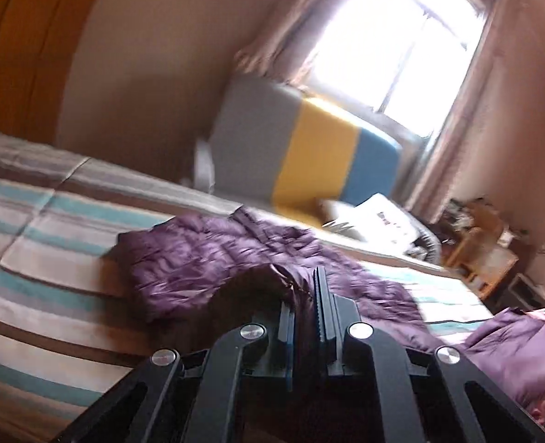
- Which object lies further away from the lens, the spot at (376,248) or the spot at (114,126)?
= spot at (114,126)
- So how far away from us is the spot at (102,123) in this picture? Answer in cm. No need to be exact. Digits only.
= 136
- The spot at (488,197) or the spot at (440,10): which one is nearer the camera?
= spot at (440,10)
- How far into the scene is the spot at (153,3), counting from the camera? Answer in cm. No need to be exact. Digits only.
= 110
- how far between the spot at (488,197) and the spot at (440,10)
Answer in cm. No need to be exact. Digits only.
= 181
